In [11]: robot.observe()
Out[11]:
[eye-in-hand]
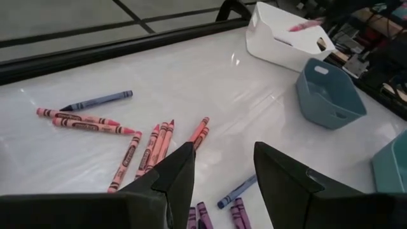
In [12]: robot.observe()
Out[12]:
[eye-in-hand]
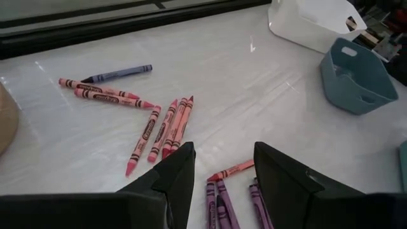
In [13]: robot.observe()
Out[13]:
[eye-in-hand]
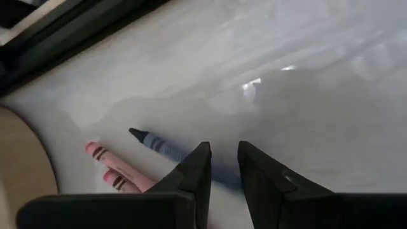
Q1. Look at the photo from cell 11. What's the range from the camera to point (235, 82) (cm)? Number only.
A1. 40.5

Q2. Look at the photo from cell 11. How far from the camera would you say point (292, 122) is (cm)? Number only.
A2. 38.4

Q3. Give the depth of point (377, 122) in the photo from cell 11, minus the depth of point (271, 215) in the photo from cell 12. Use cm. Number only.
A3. 41.2

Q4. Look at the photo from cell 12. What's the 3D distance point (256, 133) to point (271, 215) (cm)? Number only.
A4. 20.4

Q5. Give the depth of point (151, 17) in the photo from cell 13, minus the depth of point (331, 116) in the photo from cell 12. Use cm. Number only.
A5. -21.6

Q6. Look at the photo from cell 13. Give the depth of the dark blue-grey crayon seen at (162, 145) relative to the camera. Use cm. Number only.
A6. 13.8

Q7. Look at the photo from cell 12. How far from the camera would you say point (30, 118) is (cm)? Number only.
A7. 20.5

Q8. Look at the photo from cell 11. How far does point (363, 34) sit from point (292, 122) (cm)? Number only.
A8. 198.0

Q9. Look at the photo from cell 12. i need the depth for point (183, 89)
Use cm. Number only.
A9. 28.9

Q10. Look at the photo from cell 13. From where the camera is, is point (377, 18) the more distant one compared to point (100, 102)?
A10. no

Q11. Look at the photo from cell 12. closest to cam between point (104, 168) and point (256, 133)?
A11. point (104, 168)

